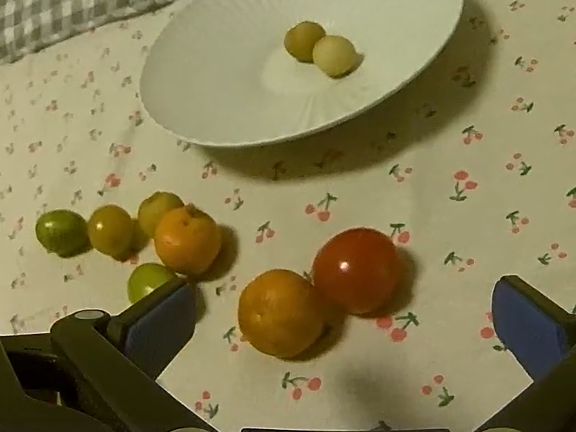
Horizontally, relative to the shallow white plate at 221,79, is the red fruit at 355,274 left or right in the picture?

Right

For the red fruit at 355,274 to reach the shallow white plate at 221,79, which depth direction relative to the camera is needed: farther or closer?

Farther

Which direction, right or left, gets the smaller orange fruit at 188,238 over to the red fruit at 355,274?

Right

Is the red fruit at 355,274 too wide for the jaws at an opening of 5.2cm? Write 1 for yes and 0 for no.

0

